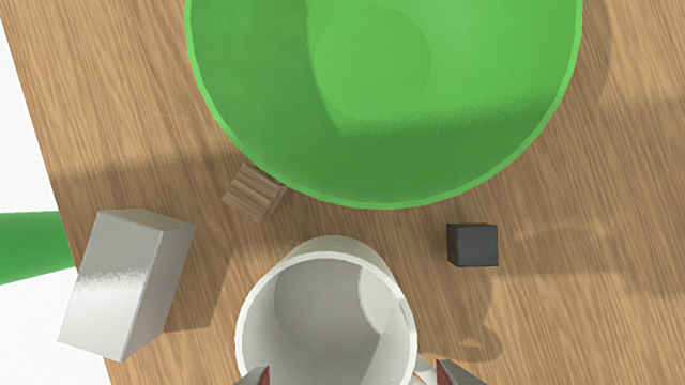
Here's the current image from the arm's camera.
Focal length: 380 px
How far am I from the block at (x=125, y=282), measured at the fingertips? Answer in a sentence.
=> I'd put it at 142 millimetres.
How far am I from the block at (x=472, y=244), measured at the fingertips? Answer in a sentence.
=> I'd put it at 123 millimetres.
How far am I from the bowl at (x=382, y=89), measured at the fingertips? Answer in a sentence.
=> I'd put it at 175 millimetres.
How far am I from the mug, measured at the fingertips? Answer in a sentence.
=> I'd put it at 118 millimetres.
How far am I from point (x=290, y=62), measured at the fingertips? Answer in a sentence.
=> I'd put it at 188 millimetres.
